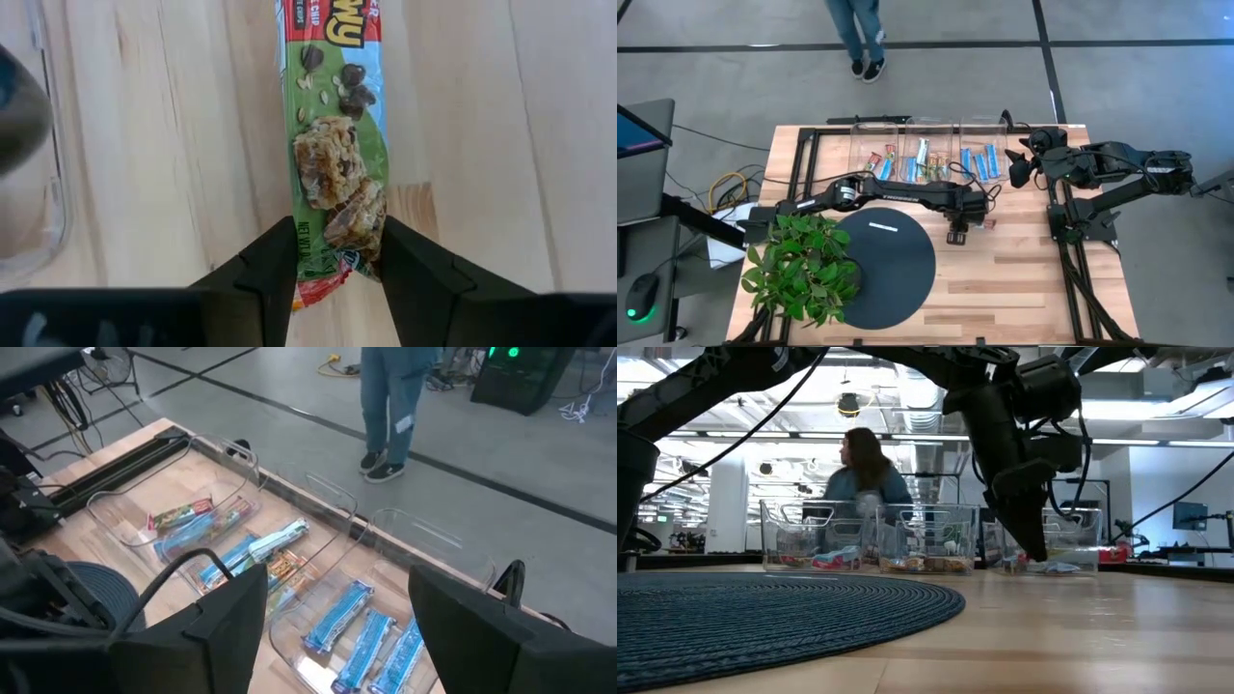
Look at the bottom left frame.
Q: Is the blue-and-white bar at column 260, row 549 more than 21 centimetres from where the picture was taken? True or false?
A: true
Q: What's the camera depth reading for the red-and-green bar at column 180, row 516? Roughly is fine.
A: 59 centimetres
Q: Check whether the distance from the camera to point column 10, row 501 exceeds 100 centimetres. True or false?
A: false
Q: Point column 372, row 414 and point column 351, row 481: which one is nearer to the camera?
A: point column 372, row 414
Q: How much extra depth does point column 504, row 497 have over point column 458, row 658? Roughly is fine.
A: 173 centimetres
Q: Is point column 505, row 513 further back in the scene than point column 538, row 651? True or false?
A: true
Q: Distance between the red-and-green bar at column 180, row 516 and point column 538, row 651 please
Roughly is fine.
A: 61 centimetres
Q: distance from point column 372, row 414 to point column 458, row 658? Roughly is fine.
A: 178 centimetres
